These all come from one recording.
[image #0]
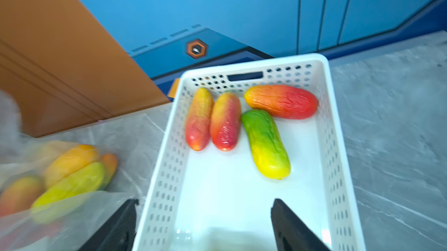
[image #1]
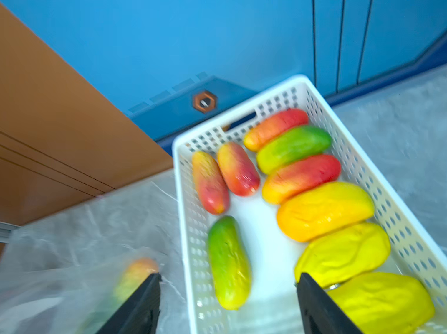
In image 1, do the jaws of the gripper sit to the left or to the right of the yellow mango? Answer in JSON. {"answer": "left"}
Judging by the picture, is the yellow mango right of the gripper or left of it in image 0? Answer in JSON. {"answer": "left"}
